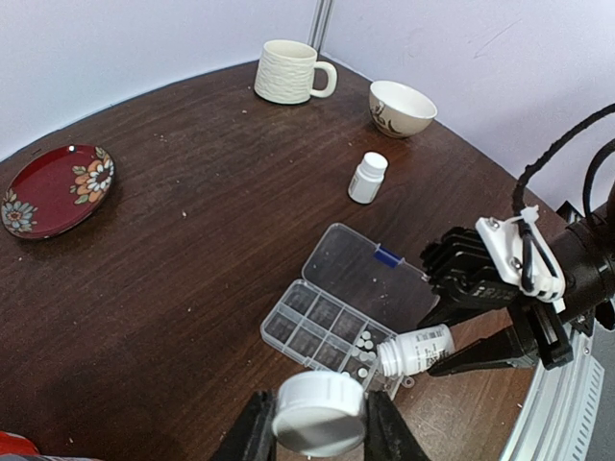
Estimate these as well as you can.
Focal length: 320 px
width (the bottle seen at <368, 178>) = 3.1 cm.
the bottle seen at <368, 178> longest visible dimension = 6.5 cm.
the cream mug seen at <286, 64> / the red flowered plate seen at <62, 184> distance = 36.3 cm.
